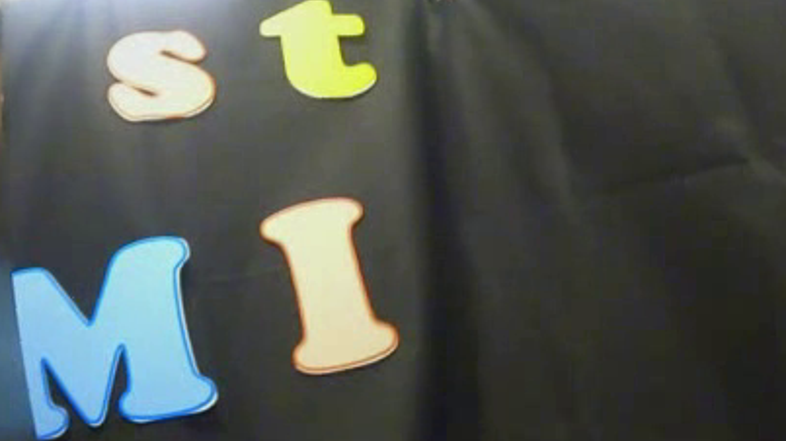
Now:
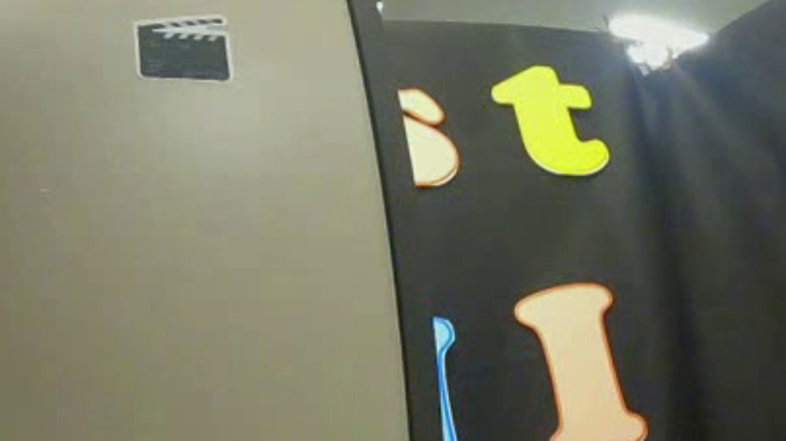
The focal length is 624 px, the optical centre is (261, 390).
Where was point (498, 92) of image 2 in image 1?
[266, 27]
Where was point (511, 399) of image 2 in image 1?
[253, 312]
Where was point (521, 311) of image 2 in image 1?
[268, 227]
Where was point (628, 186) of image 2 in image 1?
[397, 104]
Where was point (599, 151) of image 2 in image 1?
[366, 73]
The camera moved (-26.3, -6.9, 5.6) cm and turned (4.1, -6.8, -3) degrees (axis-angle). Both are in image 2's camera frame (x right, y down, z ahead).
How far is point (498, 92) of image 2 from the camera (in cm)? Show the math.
In image 1: (266, 27)
Lens distortion: too large to triangulate
Depth by eye ~ 94.7 cm
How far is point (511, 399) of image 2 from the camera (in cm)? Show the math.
In image 1: (253, 312)
Lens distortion: too large to triangulate
Depth by eye ~ 81.6 cm
